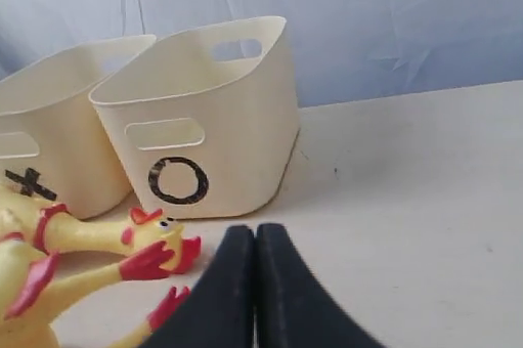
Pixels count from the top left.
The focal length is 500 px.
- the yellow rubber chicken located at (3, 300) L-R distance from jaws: left 14.7 centimeters
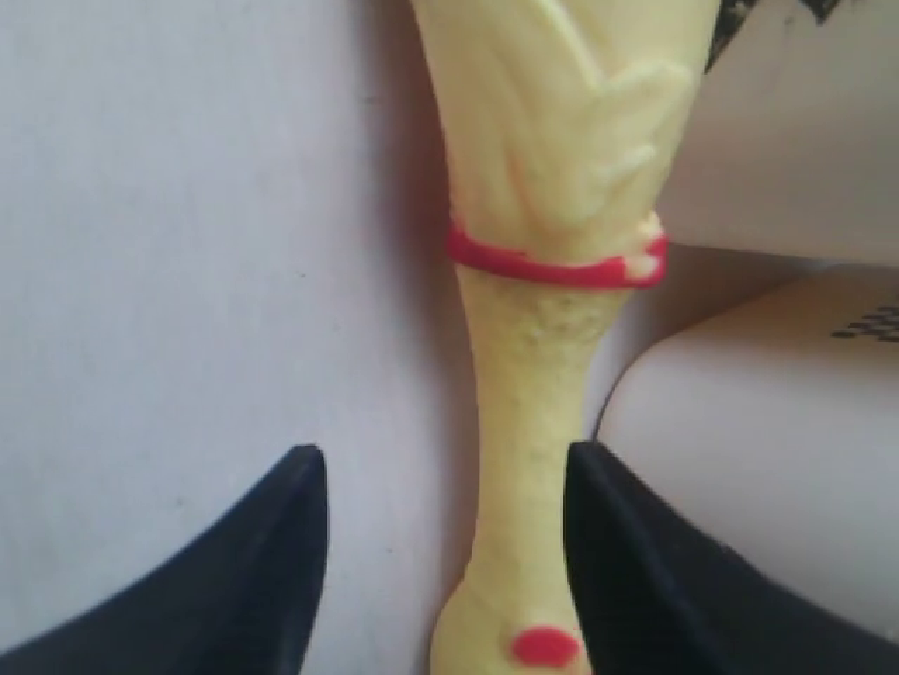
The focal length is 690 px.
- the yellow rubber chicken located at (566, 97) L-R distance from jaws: right 2.0 centimeters
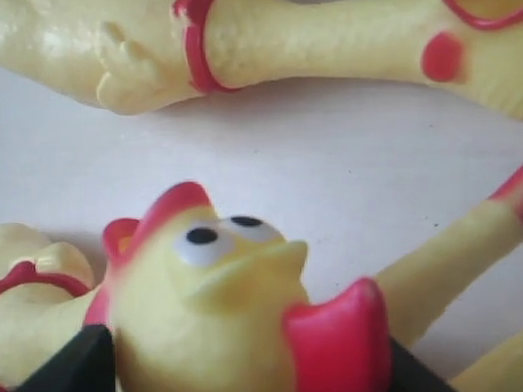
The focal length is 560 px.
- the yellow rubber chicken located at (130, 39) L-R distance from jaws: left 3.6 centimeters
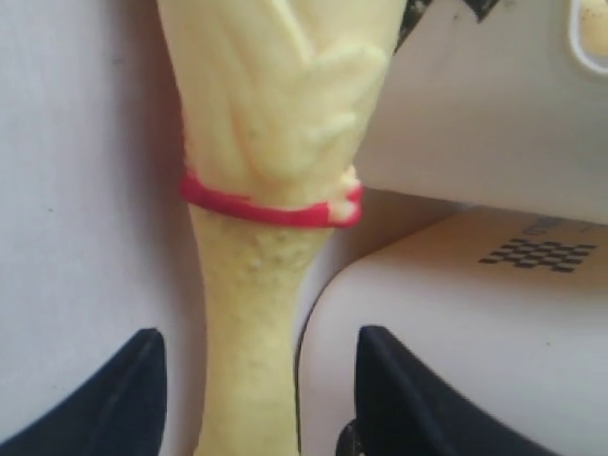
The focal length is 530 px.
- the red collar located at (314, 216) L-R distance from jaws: right 1.3 centimeters
